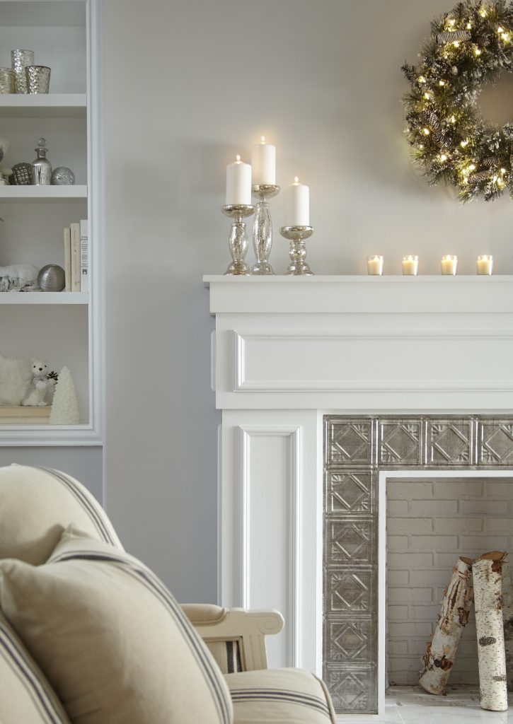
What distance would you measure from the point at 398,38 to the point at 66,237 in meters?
1.34

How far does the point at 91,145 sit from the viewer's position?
252cm

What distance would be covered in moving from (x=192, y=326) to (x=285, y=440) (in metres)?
0.55

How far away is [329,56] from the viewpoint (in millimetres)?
2496

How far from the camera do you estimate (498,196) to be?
2.46 metres

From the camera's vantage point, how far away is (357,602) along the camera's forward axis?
89.4 inches

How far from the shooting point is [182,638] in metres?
1.03

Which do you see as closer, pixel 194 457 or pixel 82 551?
pixel 82 551

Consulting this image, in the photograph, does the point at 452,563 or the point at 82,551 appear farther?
the point at 452,563

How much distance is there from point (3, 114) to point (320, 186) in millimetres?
1172

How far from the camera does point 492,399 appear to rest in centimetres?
224

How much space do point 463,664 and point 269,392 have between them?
4.15 feet

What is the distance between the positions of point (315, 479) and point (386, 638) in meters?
0.76

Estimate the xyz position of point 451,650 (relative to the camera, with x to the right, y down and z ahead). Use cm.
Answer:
(66, 98, 247)

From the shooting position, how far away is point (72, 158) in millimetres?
2701

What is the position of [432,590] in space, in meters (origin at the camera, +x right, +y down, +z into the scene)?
(0.63, 0.82, 2.59)

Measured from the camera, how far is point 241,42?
8.18 ft

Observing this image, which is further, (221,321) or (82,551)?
(221,321)

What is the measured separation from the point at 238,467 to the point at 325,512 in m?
0.31

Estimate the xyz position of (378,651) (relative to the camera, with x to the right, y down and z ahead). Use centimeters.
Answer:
(38, 90, 227)

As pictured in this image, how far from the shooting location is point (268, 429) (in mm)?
2230
